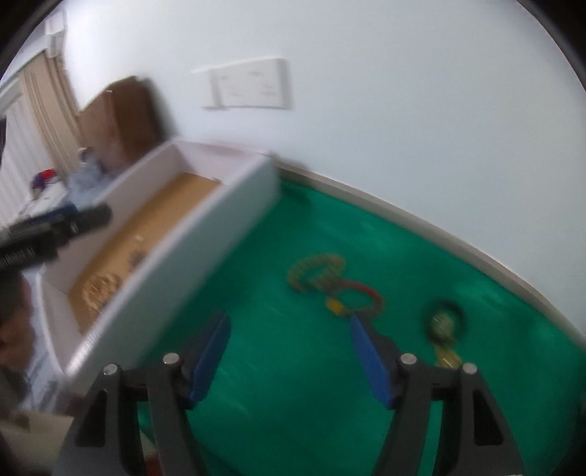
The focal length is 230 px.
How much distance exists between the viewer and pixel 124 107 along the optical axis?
410mm

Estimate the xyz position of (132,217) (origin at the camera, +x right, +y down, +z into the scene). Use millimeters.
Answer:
(-372, -78, 435)

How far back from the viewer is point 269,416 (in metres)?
0.21

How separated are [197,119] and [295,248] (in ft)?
1.34

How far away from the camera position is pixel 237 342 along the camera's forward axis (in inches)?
10.46

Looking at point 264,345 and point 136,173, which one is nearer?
point 264,345

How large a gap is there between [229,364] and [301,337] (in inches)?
3.78

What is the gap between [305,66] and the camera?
0.24 m

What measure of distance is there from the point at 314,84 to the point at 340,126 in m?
0.07

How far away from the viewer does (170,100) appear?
44.7 centimetres

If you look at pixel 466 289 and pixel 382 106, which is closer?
pixel 382 106

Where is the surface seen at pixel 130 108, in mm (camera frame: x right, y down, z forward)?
(-457, -410, 428)

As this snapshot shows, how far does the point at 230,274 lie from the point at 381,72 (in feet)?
1.14

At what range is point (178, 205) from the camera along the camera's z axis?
17.16 inches

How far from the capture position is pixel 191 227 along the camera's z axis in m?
0.26

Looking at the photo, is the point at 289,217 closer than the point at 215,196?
No

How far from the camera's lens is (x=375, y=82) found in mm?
207

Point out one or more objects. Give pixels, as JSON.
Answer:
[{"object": "bracelets", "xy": [314, 273]}]
